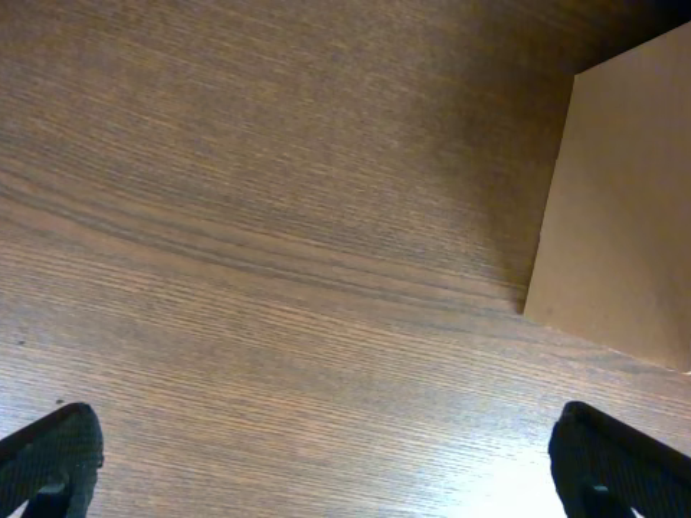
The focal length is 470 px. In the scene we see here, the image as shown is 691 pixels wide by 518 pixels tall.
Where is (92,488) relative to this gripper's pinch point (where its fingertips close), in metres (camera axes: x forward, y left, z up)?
(-0.003, 0.047, -0.012)

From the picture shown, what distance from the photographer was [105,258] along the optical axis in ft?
0.720

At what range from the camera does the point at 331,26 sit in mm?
229

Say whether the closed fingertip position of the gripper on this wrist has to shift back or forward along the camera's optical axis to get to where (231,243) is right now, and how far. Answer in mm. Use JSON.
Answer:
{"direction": "forward", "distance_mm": 134}

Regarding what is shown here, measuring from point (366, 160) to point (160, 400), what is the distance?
158 millimetres

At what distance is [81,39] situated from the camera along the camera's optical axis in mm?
211

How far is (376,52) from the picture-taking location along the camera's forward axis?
233 millimetres

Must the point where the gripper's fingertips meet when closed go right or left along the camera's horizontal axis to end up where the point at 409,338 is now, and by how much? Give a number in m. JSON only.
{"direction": "right", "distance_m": 0.037}

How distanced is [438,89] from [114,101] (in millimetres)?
158

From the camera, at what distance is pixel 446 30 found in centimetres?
23.8

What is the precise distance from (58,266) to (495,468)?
9.92 inches

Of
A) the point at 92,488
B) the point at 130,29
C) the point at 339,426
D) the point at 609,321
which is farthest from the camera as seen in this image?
the point at 339,426

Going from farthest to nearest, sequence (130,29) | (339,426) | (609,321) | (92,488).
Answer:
(339,426)
(130,29)
(609,321)
(92,488)

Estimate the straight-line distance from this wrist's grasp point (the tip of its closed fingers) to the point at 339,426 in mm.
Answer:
160

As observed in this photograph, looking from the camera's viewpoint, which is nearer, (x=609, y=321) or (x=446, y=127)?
(x=609, y=321)

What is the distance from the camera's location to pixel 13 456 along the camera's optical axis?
6.9 centimetres

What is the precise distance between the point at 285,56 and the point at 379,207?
0.087m

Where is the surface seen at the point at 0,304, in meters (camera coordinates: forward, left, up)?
(0.213, 0.162, -0.021)

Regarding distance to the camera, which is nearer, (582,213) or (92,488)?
(92,488)

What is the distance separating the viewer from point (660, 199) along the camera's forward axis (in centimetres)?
18.3

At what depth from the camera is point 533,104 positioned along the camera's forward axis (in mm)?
249

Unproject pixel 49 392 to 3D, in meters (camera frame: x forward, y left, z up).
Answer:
(0.220, 0.143, -0.064)

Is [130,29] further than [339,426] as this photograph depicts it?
No

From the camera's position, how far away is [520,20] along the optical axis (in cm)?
24.4

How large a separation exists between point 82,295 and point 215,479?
11.4 centimetres

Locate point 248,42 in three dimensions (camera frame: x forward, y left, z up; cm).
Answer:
(22.3, 4.7, 10.4)

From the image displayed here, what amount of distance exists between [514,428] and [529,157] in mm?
149
